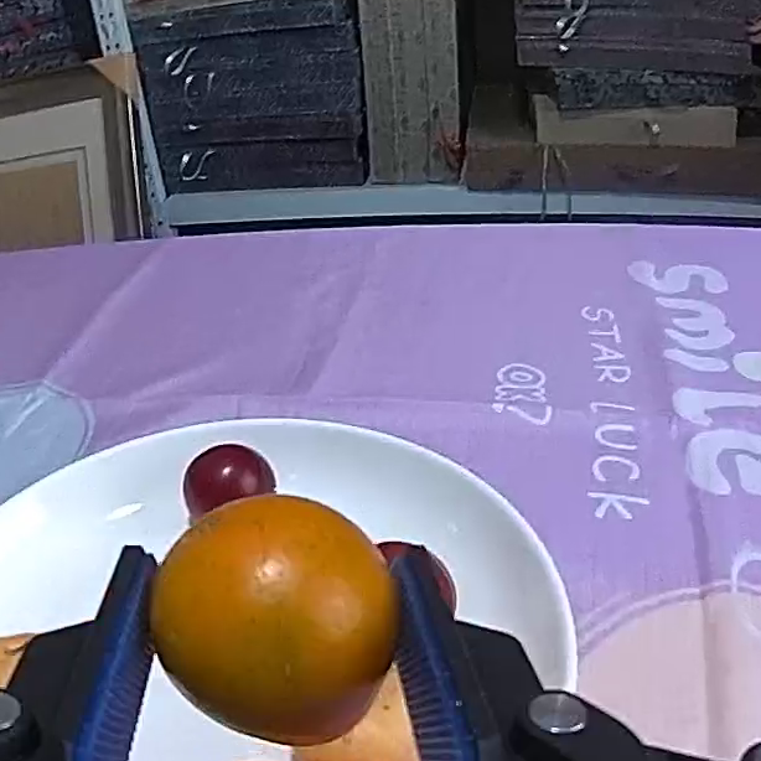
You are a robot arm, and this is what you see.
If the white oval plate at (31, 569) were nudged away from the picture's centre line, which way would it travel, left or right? left
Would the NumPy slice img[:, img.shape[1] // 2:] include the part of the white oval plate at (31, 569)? no
